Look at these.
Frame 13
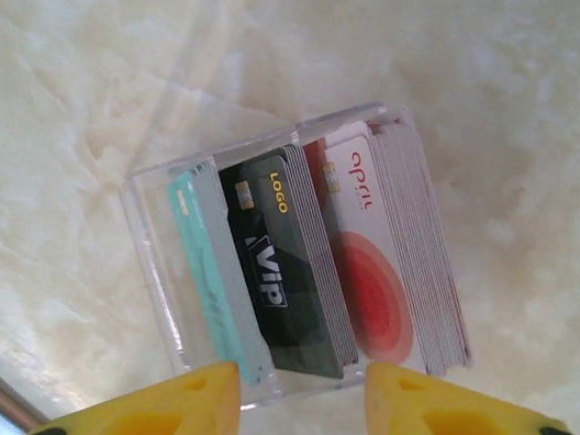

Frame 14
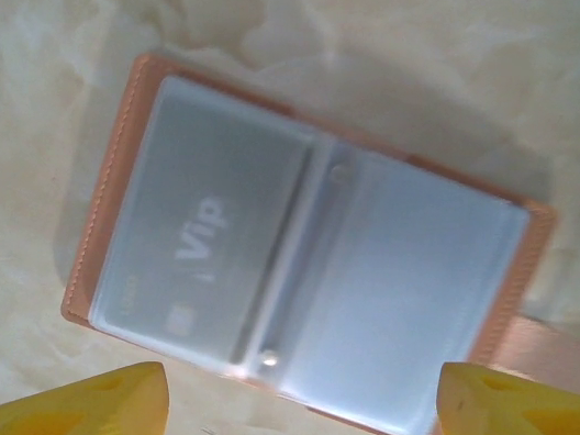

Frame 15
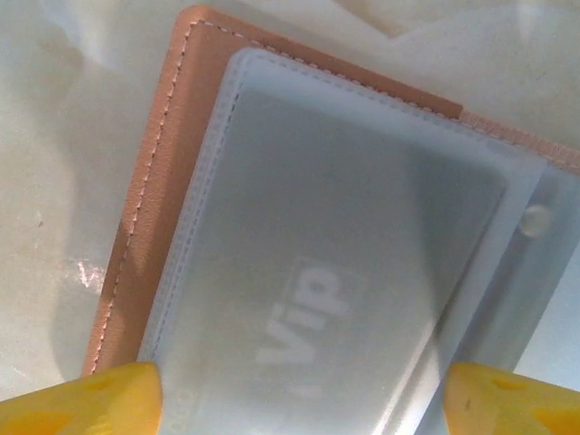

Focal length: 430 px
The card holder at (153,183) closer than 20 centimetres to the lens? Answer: yes
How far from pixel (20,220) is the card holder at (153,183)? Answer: About 3 centimetres.
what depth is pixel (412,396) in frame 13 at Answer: 7 centimetres or so.
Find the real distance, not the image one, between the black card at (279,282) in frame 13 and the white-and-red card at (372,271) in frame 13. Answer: They're about 4 centimetres apart.
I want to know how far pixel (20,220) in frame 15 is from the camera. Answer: It's 10 centimetres away.
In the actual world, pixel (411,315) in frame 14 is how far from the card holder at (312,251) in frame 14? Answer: It's about 4 centimetres.
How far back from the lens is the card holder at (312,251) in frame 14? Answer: 15 centimetres, roughly.
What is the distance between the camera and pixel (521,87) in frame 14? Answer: Roughly 15 centimetres.
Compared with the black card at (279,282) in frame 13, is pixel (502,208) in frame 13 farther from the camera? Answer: yes
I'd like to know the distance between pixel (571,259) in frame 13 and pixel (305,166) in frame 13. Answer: Roughly 17 centimetres in a straight line.
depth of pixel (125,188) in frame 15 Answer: About 10 centimetres.
